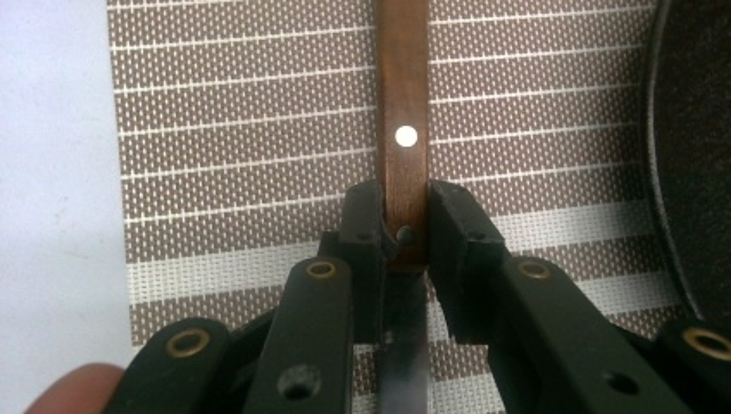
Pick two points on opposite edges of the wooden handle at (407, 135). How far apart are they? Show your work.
Real size: about 1.2 cm
Endpoints: (378, 135), (426, 135)
Size in pixels = 426 - 378 = 48 px
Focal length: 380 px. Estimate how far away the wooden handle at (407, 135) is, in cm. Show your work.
Depth = focal length * real size / size in pixels = 380 * 1.2 / 48 = 9.5 cm
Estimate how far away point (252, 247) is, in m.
0.107
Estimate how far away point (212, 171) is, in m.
0.109
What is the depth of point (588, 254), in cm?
11.4
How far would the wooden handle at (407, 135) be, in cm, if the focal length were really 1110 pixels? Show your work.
Depth = focal length * real size / size in pixels = 1110 * 1.2 / 48 = 27.8 cm
